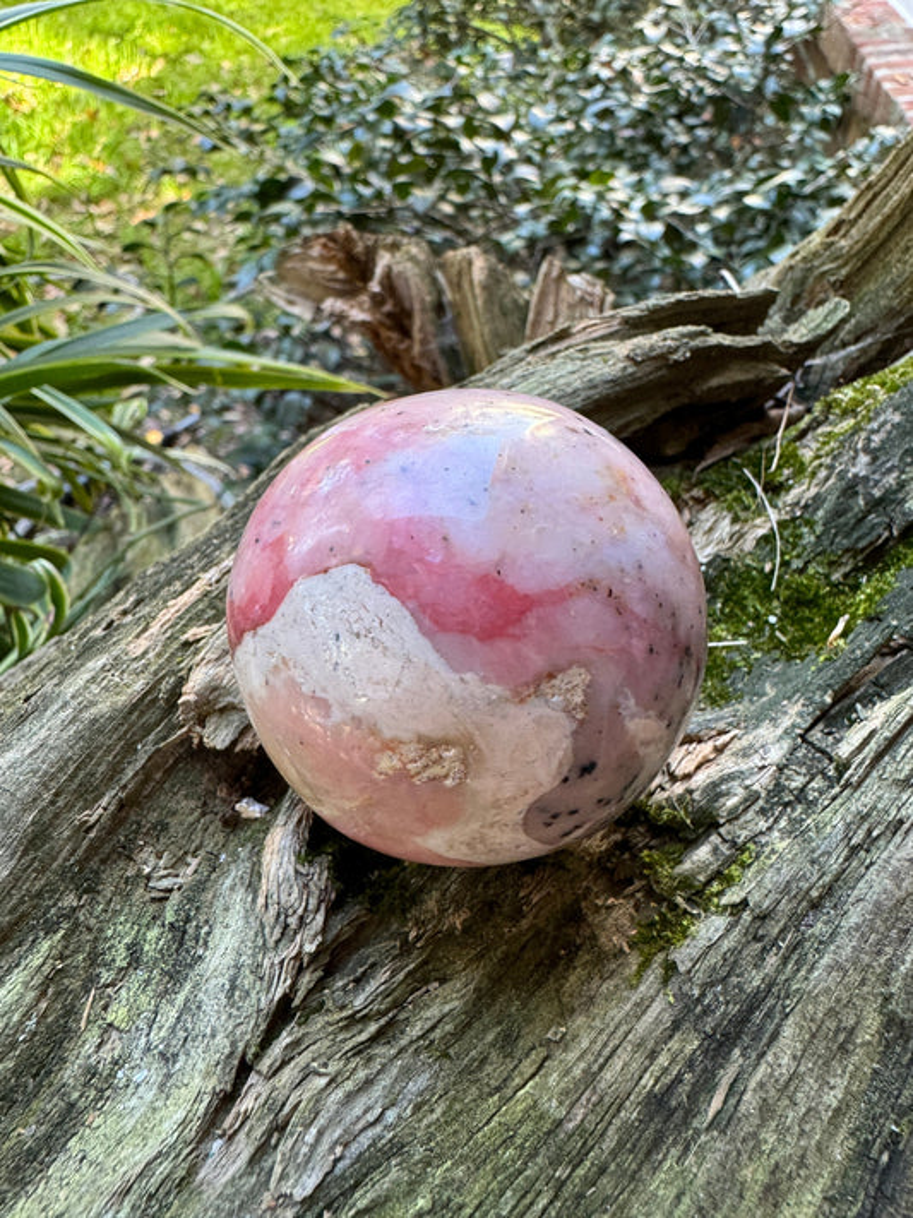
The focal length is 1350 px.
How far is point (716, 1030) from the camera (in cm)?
16.1
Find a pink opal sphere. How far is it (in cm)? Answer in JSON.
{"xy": [468, 626], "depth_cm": 14.8}
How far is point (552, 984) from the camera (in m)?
0.169
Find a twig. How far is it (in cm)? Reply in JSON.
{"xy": [769, 518], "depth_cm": 21.0}
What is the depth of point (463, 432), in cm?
15.7
